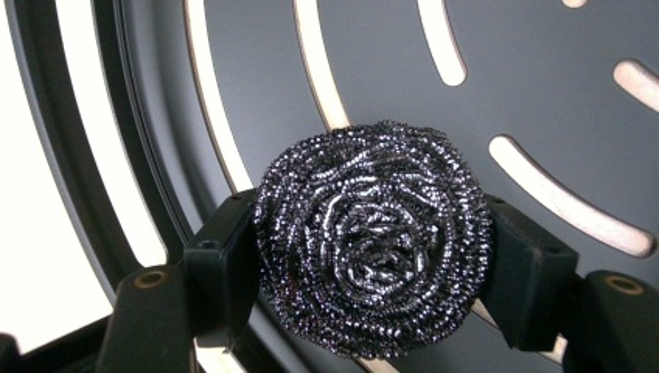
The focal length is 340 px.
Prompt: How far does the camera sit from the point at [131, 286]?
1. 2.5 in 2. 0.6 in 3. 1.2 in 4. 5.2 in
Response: 1.

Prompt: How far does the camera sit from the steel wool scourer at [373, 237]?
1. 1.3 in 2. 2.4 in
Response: 2.

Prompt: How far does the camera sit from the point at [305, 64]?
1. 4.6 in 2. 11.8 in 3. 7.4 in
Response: 1.

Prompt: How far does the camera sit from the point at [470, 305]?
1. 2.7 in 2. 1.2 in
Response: 1.

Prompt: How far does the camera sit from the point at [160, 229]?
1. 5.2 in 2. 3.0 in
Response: 1.

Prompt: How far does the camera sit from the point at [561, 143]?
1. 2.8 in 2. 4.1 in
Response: 2.

